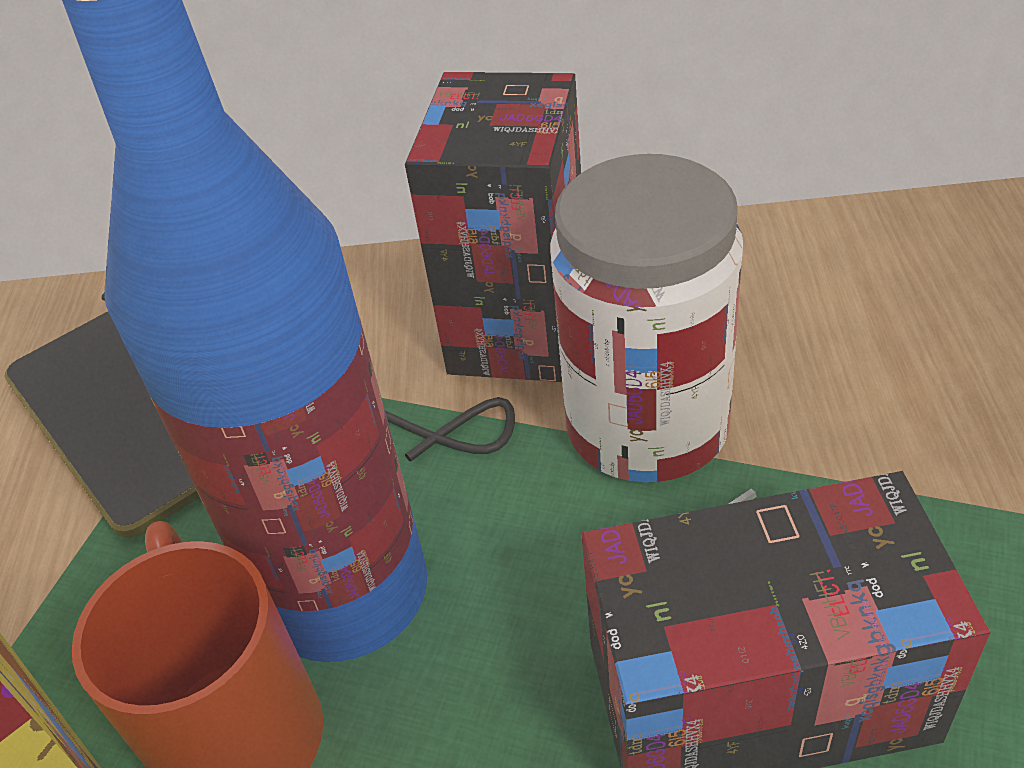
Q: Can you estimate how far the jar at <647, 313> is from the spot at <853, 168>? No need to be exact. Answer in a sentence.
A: The real-world distance between the spot at <853, 168> and the jar at <647, 313> is approximately 147 cm.
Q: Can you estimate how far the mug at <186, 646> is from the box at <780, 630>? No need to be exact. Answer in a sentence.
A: The real-world distance between the box at <780, 630> and the mug at <186, 646> is approximately 23 cm.
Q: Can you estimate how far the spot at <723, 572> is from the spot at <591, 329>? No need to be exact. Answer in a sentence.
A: The real-world distance between the spot at <591, 329> and the spot at <723, 572> is approximately 12 cm.
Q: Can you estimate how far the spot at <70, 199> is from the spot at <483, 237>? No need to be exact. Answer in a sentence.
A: The real-world distance between the spot at <483, 237> and the spot at <70, 199> is approximately 165 cm.
